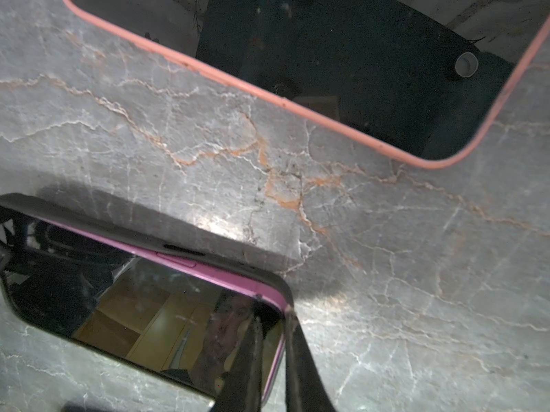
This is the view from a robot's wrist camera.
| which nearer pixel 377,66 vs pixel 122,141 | pixel 377,66 |
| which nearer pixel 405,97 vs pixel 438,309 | pixel 405,97 |
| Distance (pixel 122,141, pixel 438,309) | 15.0 cm |
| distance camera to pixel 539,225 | 8.4 cm |
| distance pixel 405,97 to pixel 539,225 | 6.7 cm |
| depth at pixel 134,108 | 9.6 cm |
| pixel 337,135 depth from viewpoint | 8.7 cm |
